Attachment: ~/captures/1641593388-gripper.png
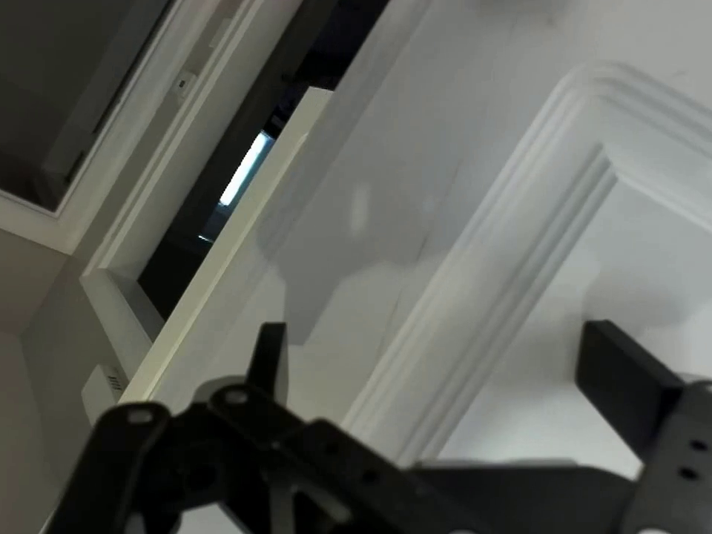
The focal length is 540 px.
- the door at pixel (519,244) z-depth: 0.157m.
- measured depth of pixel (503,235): 0.158m.
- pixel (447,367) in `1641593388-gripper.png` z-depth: 0.159m.
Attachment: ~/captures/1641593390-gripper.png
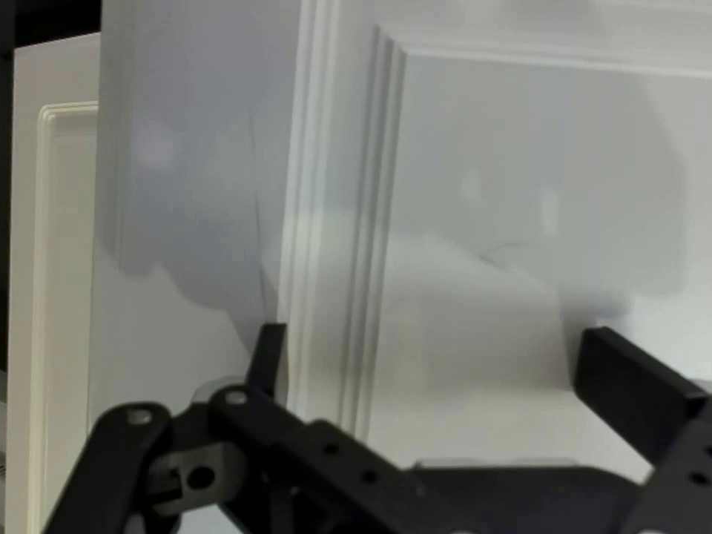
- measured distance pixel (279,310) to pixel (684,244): 0.115m.
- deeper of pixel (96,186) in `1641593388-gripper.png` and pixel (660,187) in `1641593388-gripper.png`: Pixel (96,186) in `1641593388-gripper.png`.
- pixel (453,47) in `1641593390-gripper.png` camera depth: 0.154m.
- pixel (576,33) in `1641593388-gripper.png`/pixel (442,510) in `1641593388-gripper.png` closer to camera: Pixel (442,510) in `1641593388-gripper.png`.
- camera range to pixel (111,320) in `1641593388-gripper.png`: 1.496m.
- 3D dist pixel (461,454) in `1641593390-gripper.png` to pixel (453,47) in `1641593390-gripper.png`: 0.118m.
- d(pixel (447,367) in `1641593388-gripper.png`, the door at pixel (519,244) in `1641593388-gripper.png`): 0.041m.
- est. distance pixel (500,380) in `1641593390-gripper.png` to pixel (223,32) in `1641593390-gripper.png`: 0.130m.
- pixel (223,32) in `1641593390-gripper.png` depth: 0.158m.
